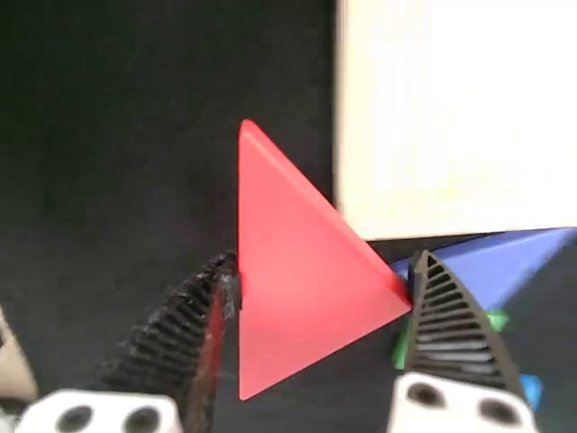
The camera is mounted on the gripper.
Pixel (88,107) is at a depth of 140 millimetres.
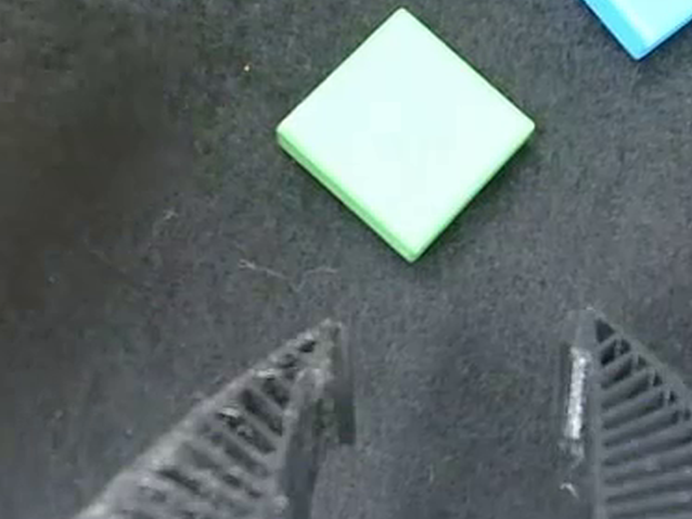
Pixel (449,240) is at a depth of 163 millimetres.
